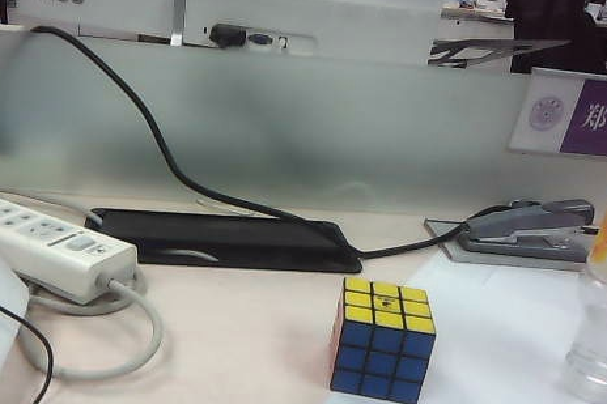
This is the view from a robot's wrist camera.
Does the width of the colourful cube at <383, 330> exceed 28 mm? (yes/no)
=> yes
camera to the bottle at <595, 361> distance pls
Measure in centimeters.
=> 40.1 cm
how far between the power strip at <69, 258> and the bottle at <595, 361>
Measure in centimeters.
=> 37.1 cm
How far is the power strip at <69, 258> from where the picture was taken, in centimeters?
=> 43.5 cm
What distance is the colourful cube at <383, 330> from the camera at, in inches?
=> 14.5 in
